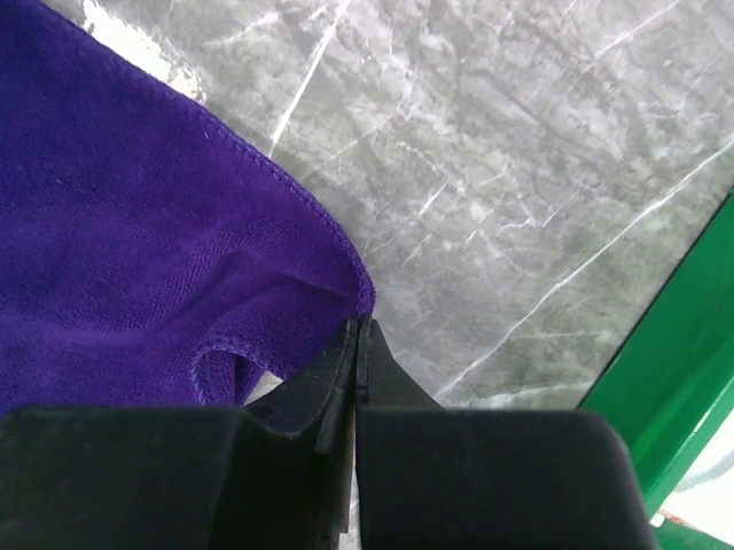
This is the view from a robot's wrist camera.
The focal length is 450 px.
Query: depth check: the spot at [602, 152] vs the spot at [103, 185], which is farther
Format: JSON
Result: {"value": "spot at [602, 152]"}
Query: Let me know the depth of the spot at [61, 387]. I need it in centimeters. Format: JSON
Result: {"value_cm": 17.6}
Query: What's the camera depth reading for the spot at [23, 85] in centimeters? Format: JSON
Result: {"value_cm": 14.4}
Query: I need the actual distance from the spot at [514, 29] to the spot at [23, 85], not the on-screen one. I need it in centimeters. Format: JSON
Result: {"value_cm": 17.3}
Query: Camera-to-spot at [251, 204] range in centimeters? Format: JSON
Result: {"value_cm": 16.5}
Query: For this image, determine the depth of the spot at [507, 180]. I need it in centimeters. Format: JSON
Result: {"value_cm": 19.0}
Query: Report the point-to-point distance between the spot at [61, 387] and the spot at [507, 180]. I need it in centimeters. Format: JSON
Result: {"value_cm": 19.9}
